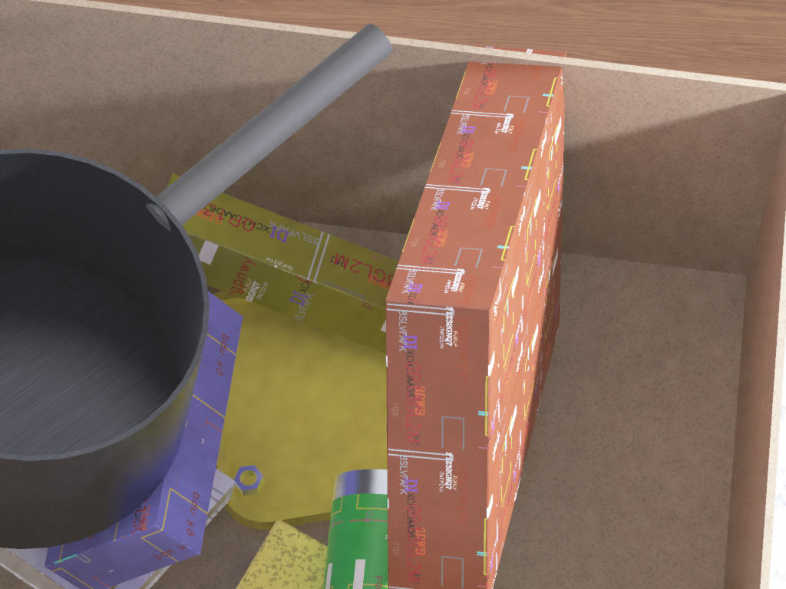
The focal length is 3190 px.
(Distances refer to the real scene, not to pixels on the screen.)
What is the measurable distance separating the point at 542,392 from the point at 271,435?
181mm

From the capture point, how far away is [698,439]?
204.5 centimetres

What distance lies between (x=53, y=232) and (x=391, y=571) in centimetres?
29.4

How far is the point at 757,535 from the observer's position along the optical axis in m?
1.804

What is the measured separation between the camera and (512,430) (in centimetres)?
183.1

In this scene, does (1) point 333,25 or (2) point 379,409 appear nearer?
(2) point 379,409

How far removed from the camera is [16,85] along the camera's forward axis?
6.621ft

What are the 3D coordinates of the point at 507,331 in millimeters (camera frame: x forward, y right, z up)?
(1768, 64, -21)

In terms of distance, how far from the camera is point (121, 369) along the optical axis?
6.163 ft

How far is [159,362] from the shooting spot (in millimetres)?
1884

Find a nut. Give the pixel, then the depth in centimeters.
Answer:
[247,472], 198.4 centimeters

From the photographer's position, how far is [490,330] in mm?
1692

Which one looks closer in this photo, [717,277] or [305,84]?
[305,84]

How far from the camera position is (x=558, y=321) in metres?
2.037

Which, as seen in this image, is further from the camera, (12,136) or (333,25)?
(333,25)

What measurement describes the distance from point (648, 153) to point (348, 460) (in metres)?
0.272

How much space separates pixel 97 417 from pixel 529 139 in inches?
11.76

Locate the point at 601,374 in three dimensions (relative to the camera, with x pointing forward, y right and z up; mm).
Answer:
(2067, 135, -52)
